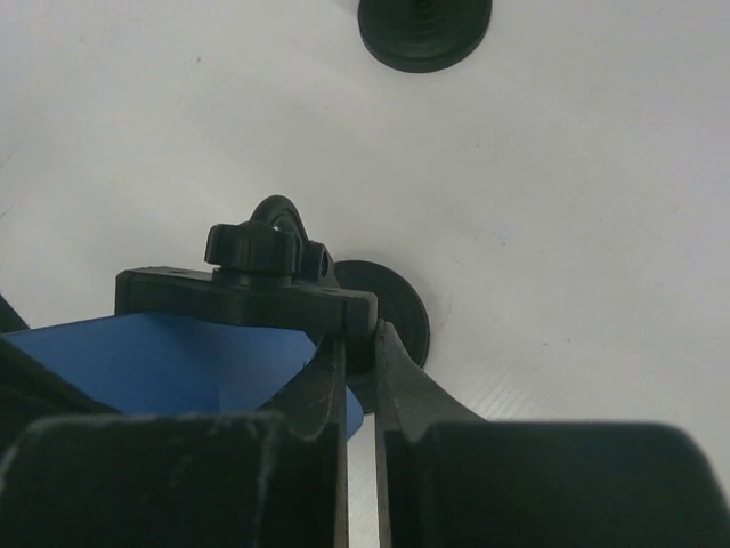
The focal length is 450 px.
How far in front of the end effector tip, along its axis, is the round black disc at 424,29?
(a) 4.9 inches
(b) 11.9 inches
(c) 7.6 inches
(b)
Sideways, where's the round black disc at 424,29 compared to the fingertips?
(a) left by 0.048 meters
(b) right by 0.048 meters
(b)
